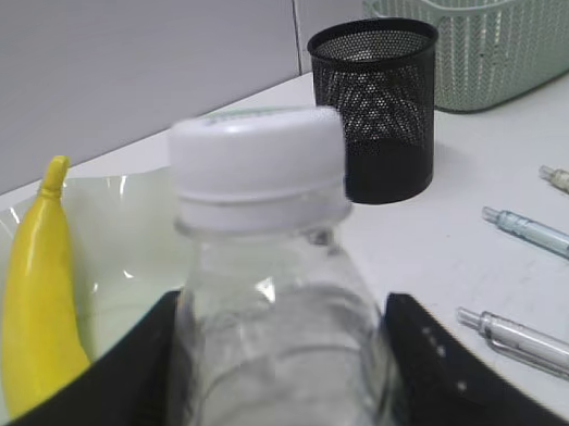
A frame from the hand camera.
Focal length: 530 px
Prompt: So how far away from us is the spot at pixel (195, 411) in this picture (m)? A rough figure will do. Just the number.
Response: 0.10

Prompt: Please tell me the depth of the spot at pixel (292, 87) as seen from the camera. Measure in m. A rough figure will do. Just the number.
Response: 0.54

Prompt: State how much farther from the camera the spot at pixel (17, 59) is than the spot at pixel (116, 279). Measure in m. A rough figure will do. Just the number.
Response: 0.09

Prompt: Find the depth of the spot at pixel (432, 20). Measure in m. A rough figure will do. Just the number.
Response: 0.40

Prompt: What's the camera's distance to the spot at pixel (87, 376) (m)? A rough figure will do. Just the number.
Response: 0.08

Prompt: From this vantage point, how far off is the spot at pixel (238, 388) (m)? A rough figure will do. Just the number.
Response: 0.10

